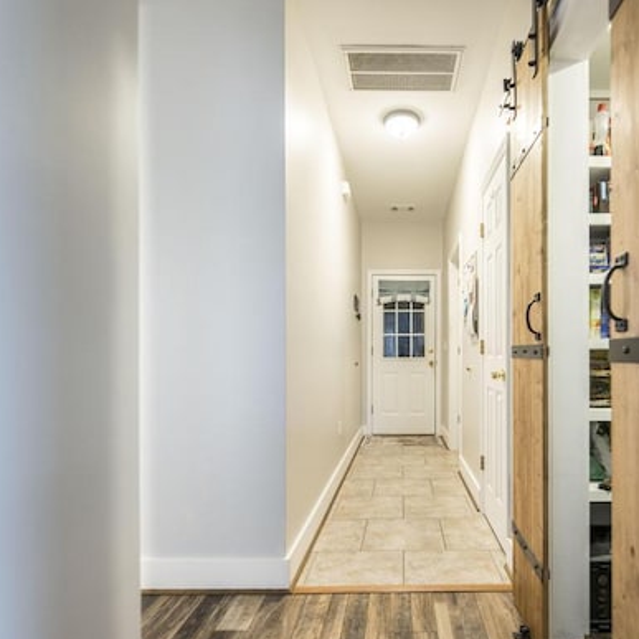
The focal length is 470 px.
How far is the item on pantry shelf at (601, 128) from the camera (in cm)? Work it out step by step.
Edges: (601, 100), (600, 156)
Real size ≈ 22.9 cm
Size in the image = √((601 - 600)² + (156 - 100)²) = 56 px
Distance from the camera = focal length × real size / size in the image = 470 × 22.9 / 56 = 192.2 cm
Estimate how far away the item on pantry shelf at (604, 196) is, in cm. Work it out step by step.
Edges: (604, 180), (603, 212)
Real size ≈ 13.2 cm
Size in the image = √((604 - 603)² + (212 - 180)²) = 32 px
Distance from the camera = focal length × real size / size in the image = 470 × 13.2 / 32 = 193.9 cm
